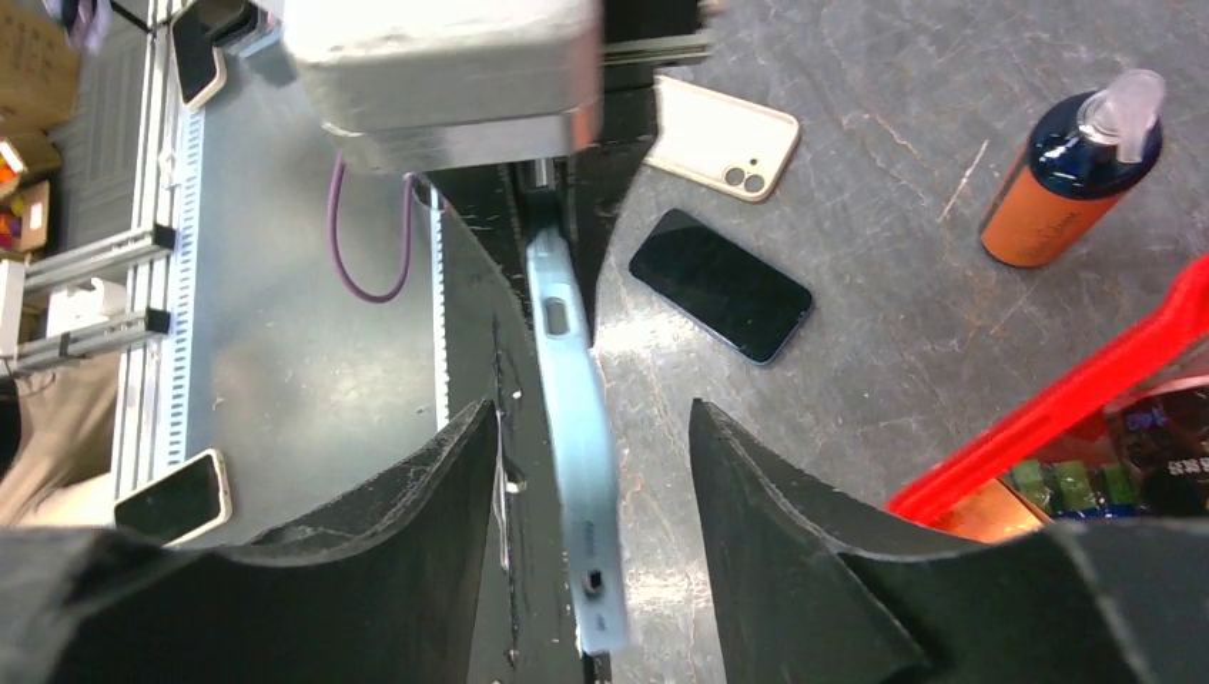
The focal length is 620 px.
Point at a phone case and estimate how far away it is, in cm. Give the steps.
Location: (727, 138)
Opposite edges: (703, 184), (731, 96)
Size in the image = √((731 − 703)² + (184 − 96)²) = 92 px
Actual size ≈ 8.2 cm
Distance from the camera = focal length × actual size ÷ size in the image = 620 × 8.2 ÷ 92 = 55.3 cm
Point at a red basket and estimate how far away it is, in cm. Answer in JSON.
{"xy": [1169, 331], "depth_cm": 19.3}
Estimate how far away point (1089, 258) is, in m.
0.41
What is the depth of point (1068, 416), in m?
0.20
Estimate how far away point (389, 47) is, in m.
0.08
